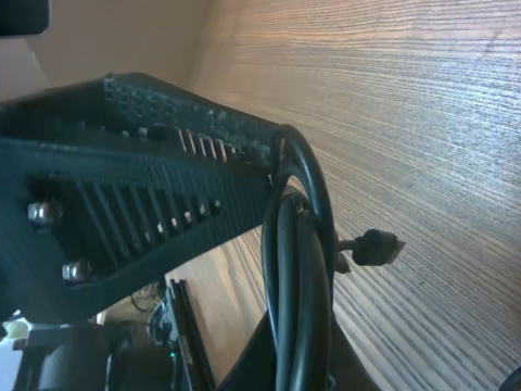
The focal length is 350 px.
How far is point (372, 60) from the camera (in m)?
0.253
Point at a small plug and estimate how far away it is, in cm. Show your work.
Location: (378, 246)
Endpoints: (375, 266), (382, 231)
Apparent size = sqrt((382 - 375)**2 + (266 - 231)**2) = 36 px
True size ~ 1.3 cm
Distance = focal length * true size / apparent size = 350 * 1.3 / 36 = 12.6 cm
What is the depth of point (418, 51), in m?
0.217
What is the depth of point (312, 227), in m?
0.083
